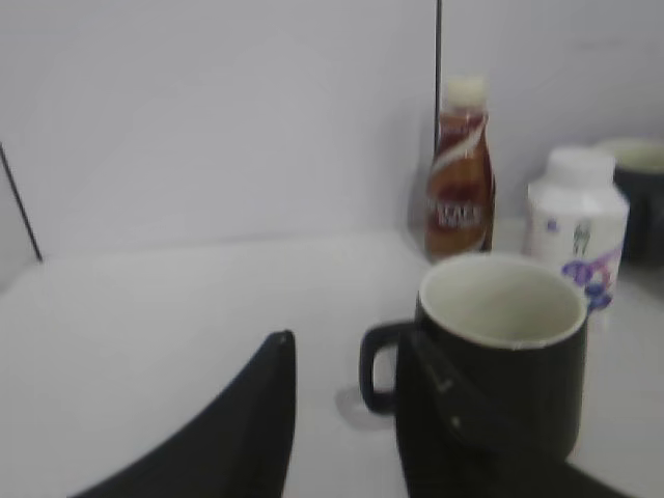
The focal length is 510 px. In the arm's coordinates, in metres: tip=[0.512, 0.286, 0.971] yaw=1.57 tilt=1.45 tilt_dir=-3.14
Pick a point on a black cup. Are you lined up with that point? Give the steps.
Black cup: pixel (497, 359)
Going straight down, the gripper lands: below the picture
Gap right in the picture ≈ 0.067 m
Gap up in the picture ≈ 0.085 m
Picture right, in the arm's axes = (cos(yaw), sin(yaw)) = (cos(1.57), sin(1.57)) = (0.001, 1.000)
Picture up, in the arm's axes = (-sin(yaw), cos(yaw)) = (-1.000, 0.001)
Move = gap right × picture right + gap up × picture up = 0.067 × (0.001, 1.000) + 0.085 × (-1.000, 0.001) = (-0.085, 0.067) m
Goal = tip + move = (0.512, 0.286) + (-0.085, 0.067) = (0.427, 0.353) m
Distance to move = √((-0.085)² + 0.067²) = 0.108 m
Lined up (within 0.02 m)? 0.108 ≥ 0.02, so no
